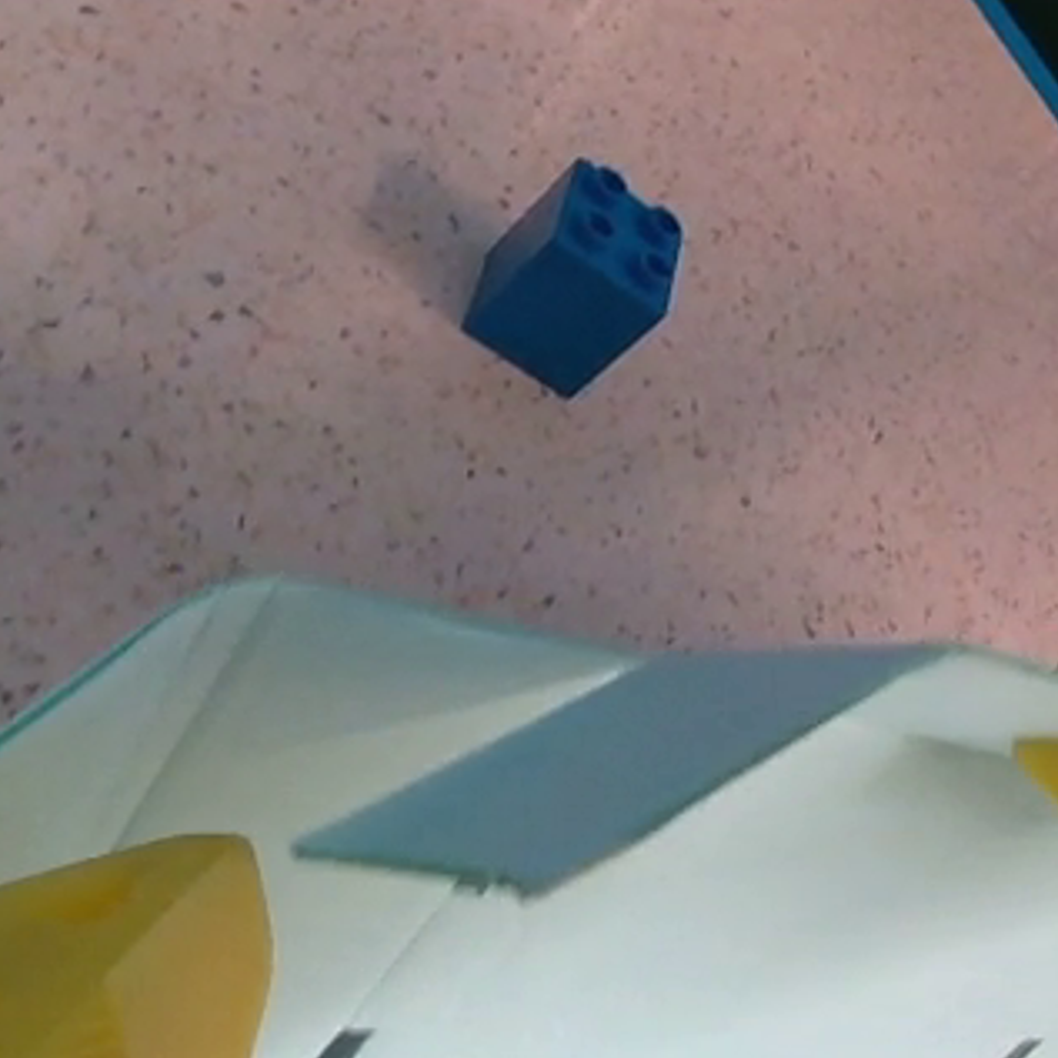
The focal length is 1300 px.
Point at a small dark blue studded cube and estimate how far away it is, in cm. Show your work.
Pixel: (579, 275)
Endpoints: (510, 358), (647, 204)
Apparent size = √((647 - 510)² + (358 - 204)²) = 206 px
Actual size ≈ 4.8 cm
Depth = focal length · actual size / apparent size = 1300 · 4.8 / 206 = 30.3 cm
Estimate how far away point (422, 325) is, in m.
0.297
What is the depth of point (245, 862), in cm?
9.0
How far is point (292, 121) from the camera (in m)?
0.303
